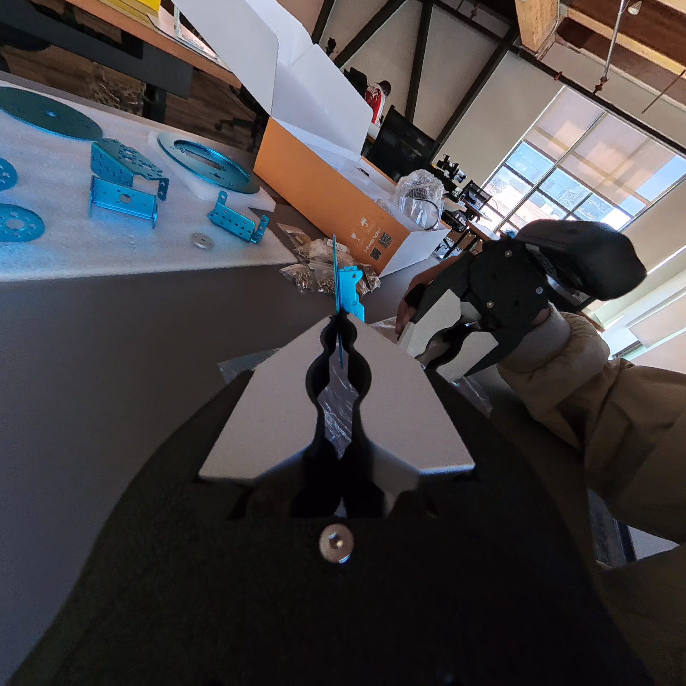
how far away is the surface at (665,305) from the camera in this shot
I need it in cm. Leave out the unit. 380.7
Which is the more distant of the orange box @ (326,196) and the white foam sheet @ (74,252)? orange box
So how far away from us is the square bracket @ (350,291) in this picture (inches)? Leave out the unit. 5.7
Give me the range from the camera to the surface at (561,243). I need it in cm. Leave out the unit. 17.0
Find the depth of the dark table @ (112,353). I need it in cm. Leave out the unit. 17.0
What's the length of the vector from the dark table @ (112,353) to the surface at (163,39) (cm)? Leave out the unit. 109.5
